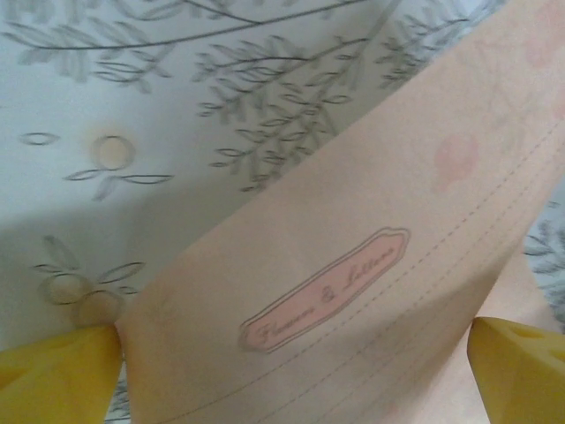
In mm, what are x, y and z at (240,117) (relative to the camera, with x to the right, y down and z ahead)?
(-11, -24, 87)

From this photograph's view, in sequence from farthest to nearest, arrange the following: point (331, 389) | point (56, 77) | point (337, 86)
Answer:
point (331, 389) → point (337, 86) → point (56, 77)

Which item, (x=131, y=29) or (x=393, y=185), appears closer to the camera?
(x=131, y=29)

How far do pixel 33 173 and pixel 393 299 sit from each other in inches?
4.15

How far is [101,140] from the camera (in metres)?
0.079

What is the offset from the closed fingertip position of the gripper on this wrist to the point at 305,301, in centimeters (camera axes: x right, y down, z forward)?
(0.4, -0.7, 1.2)

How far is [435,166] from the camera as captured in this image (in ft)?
0.355

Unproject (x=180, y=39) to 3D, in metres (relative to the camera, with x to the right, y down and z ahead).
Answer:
(-0.024, -0.039, 0.077)

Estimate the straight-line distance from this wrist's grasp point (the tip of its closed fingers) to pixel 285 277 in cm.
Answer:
1.7

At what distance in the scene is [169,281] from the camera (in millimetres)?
94

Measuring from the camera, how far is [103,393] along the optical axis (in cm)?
8.6

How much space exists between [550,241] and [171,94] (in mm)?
156

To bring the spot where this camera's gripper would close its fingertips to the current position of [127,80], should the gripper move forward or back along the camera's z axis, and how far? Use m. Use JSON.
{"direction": "back", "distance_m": 0.017}

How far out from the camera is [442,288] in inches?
4.68

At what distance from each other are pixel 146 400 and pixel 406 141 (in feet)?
0.362

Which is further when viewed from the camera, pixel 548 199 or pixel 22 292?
pixel 548 199

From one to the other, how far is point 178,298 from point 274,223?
1.35 inches

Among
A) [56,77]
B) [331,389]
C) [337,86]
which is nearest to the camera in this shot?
[56,77]

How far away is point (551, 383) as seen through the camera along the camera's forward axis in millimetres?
64

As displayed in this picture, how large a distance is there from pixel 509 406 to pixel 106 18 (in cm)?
12.2

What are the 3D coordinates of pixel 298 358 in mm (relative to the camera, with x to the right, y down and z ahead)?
(4, 47, 111)

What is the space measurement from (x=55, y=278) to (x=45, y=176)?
0.085ft

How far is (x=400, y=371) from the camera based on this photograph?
125 mm

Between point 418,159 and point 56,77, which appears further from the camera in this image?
point 418,159

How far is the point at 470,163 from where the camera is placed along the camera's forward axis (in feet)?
0.367

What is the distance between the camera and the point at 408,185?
0.106m

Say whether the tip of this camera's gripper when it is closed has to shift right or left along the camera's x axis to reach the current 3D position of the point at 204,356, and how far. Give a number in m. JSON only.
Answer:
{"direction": "left", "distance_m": 0.026}
